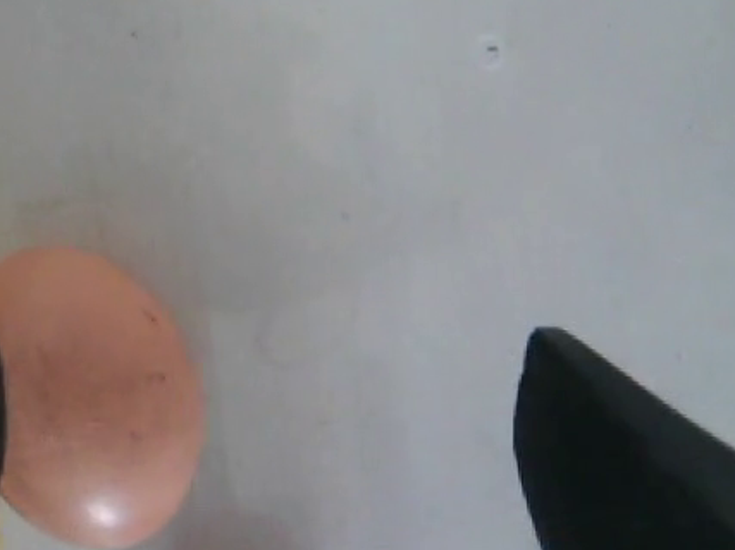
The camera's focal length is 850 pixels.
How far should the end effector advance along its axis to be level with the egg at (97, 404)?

0.6 inches

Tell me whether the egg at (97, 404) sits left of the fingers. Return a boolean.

true

